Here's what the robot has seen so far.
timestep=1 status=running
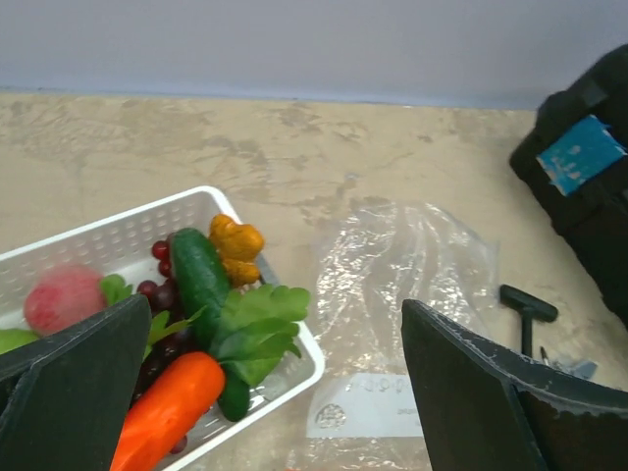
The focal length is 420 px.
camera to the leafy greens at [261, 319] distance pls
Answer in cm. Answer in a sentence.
The leafy greens at [261, 319] lie at roughly 35.4 centimeters from the camera.

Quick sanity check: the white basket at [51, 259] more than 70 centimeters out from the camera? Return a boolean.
false

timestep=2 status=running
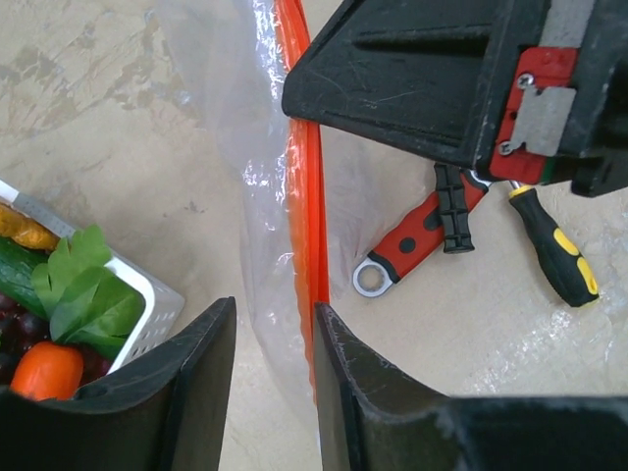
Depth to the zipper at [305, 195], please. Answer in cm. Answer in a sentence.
Along the camera's viewing axis, the zipper at [305, 195] is 14.2 centimeters out.

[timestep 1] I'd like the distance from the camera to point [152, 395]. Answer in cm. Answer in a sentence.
Along the camera's viewing axis, point [152, 395] is 29.0 centimeters out.

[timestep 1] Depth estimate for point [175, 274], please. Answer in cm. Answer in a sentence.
Point [175, 274] has a depth from the camera of 35.9 centimeters.

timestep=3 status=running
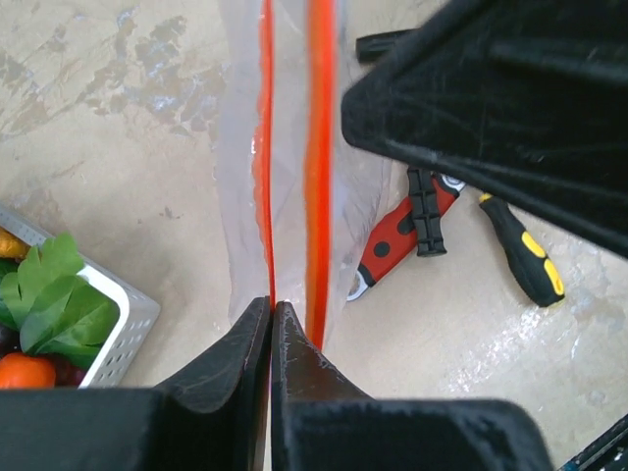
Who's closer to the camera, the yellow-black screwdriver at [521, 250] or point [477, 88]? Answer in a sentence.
Between the yellow-black screwdriver at [521, 250] and point [477, 88], the one more in the foreground is point [477, 88].

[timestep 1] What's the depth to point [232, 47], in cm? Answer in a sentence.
The z-distance from the camera to point [232, 47] is 55.0 centimeters.

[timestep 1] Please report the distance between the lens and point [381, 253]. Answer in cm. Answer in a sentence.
Along the camera's viewing axis, point [381, 253] is 52.0 centimeters out.

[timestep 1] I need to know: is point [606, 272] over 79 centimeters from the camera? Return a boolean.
false

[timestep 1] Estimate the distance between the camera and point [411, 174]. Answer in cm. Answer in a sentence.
In camera coordinates, point [411, 174] has a depth of 60.7 centimeters.

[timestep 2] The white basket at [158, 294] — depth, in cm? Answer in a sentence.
As far as I can tell, the white basket at [158, 294] is 30.7 centimeters from the camera.

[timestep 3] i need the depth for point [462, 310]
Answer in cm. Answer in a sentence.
Measured from the camera, point [462, 310] is 35.9 centimeters away.

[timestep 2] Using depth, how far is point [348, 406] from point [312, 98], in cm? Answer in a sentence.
Point [312, 98] lies at a distance from point [348, 406] of about 8.9 centimeters.

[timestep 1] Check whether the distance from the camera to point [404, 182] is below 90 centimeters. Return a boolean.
true

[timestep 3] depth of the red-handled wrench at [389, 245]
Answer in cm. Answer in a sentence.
The red-handled wrench at [389, 245] lies at roughly 35.5 centimeters from the camera.

